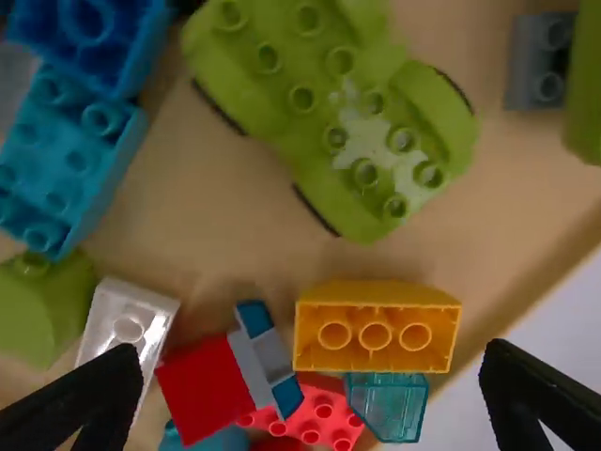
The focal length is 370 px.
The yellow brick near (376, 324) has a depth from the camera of 15.5 centimeters.
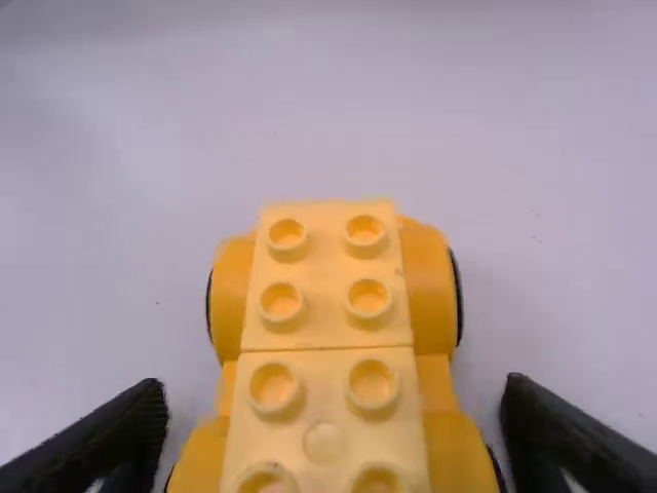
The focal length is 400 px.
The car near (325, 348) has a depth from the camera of 7.3 centimeters.
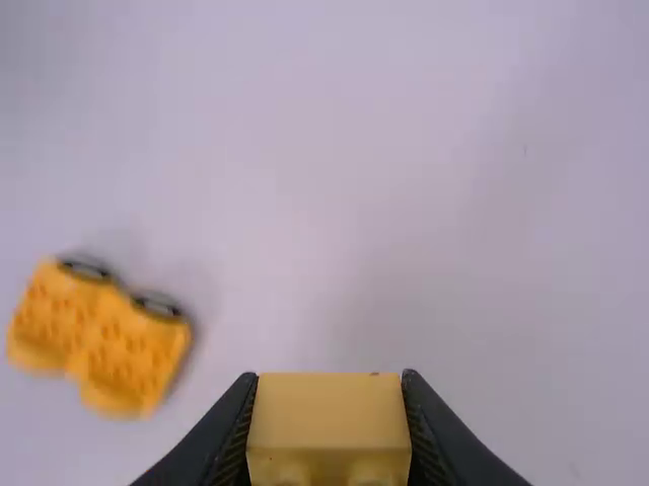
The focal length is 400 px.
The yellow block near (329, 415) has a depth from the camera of 8.4 centimeters.
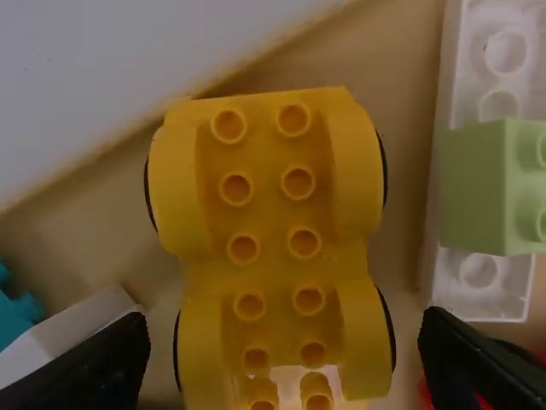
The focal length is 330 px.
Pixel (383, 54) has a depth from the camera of 10.9 centimeters.
